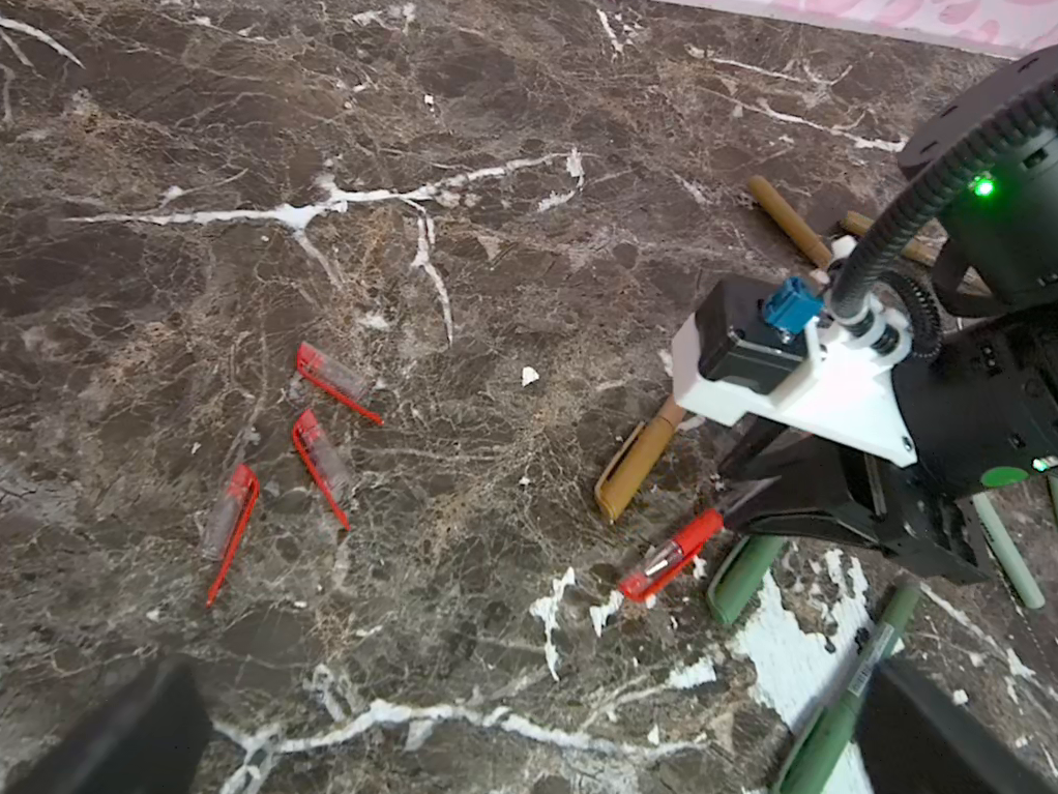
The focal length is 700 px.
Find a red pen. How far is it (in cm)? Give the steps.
Position in the image: (670, 556)
Edge pixels: (628, 597), (718, 510)
Apparent span = sqrt((718 - 628)**2 + (597 - 510)**2) = 125 px
Actual span ~ 5.9 cm
Distance from the camera = focal length * actual span / apparent span = 700 * 5.9 / 125 = 33.0 cm
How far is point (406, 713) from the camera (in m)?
0.276
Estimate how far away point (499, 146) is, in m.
0.425
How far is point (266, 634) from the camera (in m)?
0.274
